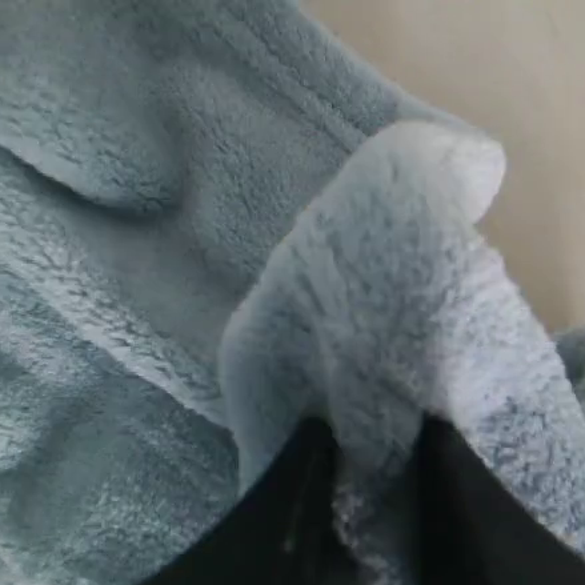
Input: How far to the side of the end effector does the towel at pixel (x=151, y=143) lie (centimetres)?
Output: 6.5cm left.
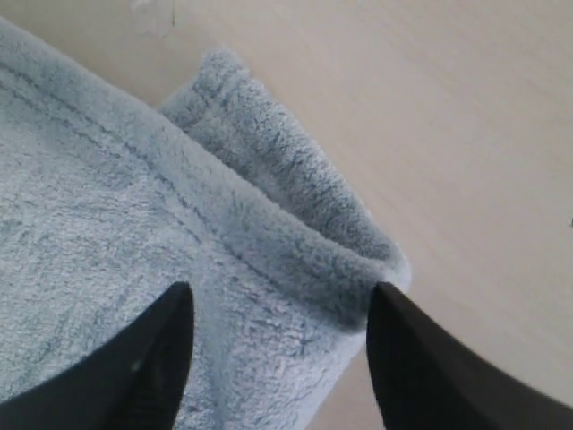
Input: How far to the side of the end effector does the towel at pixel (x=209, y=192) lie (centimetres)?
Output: 2.6cm left.
